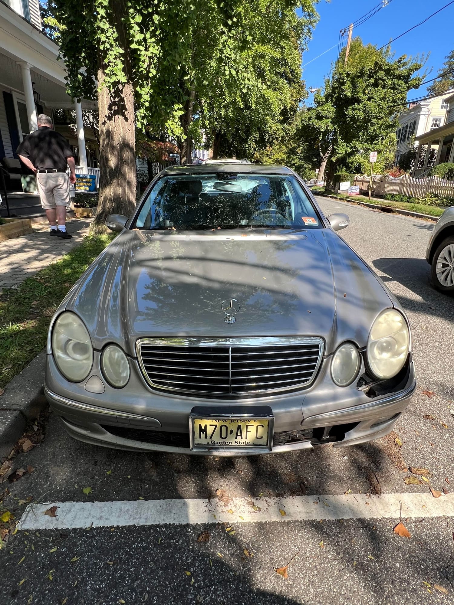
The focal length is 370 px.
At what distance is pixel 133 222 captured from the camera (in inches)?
116

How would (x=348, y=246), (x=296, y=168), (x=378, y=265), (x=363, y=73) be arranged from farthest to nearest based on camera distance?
(x=296, y=168)
(x=363, y=73)
(x=378, y=265)
(x=348, y=246)

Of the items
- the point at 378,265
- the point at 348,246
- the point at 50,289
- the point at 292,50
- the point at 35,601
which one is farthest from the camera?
the point at 292,50

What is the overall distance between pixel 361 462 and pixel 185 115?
55.0 feet

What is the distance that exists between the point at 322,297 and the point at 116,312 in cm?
103

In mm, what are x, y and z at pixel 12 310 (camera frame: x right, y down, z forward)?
(-2042, 79, 3518)

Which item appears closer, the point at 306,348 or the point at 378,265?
the point at 306,348

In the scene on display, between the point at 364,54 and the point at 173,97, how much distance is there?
3854cm

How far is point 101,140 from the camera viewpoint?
6785mm

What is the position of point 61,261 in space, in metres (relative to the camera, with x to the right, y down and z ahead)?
(-2.28, -0.57, 5.11)

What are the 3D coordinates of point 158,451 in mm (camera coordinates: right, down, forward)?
(-324, 709, 1759)

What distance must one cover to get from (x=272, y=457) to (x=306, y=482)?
9.5 inches

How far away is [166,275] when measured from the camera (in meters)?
2.09

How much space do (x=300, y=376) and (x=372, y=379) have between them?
0.37m

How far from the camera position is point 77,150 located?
67.3 ft

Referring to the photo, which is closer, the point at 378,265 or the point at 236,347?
the point at 236,347

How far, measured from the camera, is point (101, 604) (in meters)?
1.37

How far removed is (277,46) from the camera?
17.6 m

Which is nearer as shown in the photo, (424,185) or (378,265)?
(378,265)

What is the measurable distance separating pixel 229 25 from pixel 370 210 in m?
13.1

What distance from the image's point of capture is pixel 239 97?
1566 centimetres

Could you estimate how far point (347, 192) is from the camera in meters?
30.5

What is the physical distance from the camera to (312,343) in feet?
5.55
